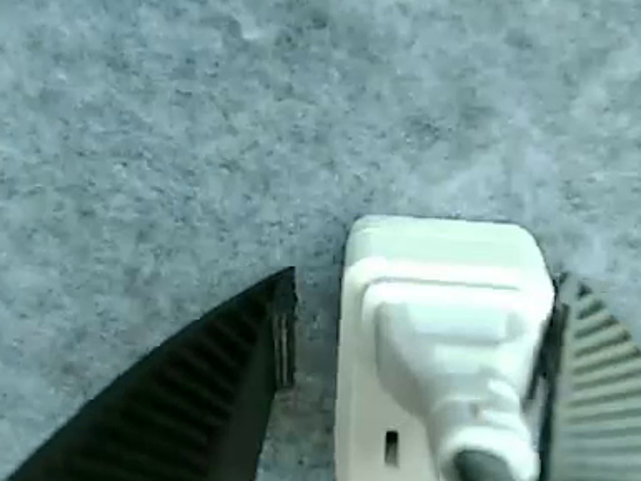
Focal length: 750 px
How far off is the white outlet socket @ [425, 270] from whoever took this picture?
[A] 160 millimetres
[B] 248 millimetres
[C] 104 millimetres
C
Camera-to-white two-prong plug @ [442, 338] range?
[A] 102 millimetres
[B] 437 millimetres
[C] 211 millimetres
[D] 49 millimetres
A
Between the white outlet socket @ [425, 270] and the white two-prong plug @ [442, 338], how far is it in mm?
9 millimetres
